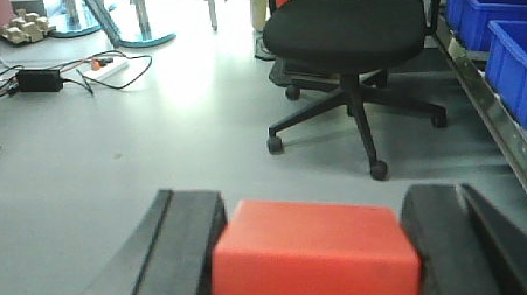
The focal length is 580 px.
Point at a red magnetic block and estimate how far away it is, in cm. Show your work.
Location: (316, 280)
Endpoints: (213, 283), (418, 283)
Apparent size = 418 - 213 = 205 px
Real size: about 3.0 cm
Depth = focal length * real size / apparent size = 580 * 3.0 / 205 = 8.5 cm
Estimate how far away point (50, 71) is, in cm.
237.8
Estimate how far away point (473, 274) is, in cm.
8.4
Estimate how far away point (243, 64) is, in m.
2.521
